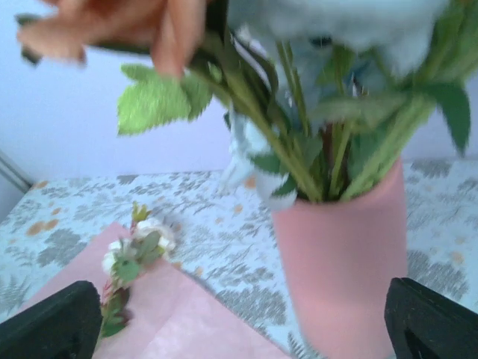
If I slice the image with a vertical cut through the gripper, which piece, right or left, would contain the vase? Right.
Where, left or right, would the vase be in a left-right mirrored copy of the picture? Left.
